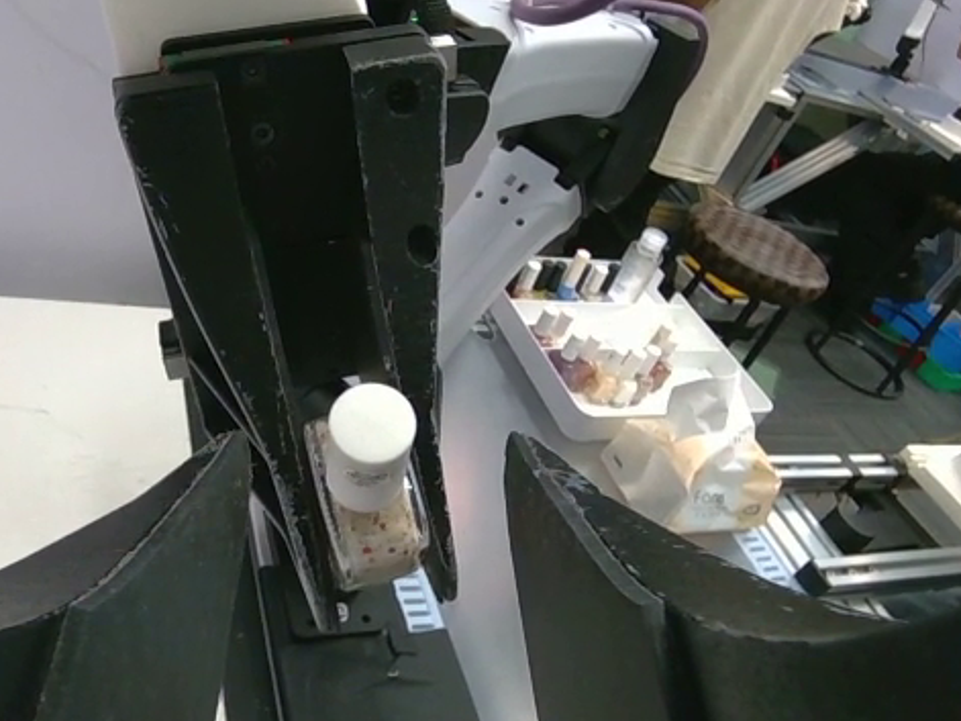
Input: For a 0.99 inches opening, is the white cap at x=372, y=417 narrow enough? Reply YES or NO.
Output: YES
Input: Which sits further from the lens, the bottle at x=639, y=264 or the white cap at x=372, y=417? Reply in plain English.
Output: The bottle is further.
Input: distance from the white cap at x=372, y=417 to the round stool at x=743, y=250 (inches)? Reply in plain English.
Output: Roughly 63.1 inches.
